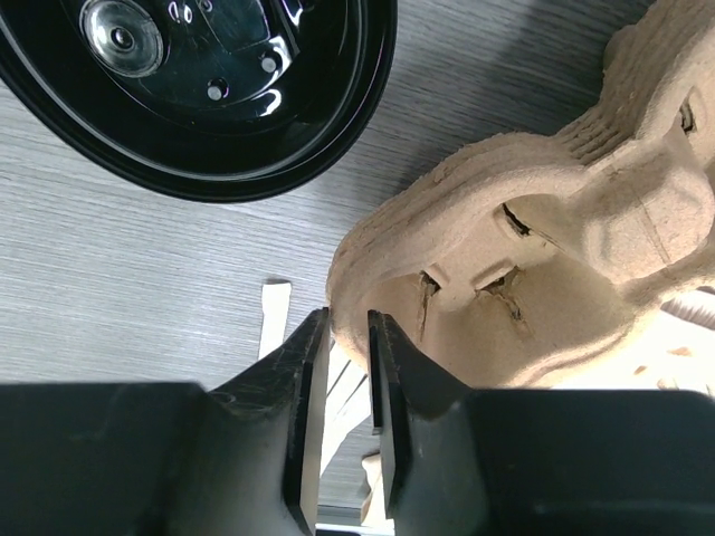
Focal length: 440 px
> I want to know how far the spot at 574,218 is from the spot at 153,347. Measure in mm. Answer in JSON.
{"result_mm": 225}
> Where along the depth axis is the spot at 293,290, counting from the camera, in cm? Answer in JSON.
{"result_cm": 22.5}
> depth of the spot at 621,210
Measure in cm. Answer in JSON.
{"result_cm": 11.5}
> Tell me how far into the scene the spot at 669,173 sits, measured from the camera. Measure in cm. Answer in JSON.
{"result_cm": 11.2}
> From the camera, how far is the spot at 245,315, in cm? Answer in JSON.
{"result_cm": 23.4}
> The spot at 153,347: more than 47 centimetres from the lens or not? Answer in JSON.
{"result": false}
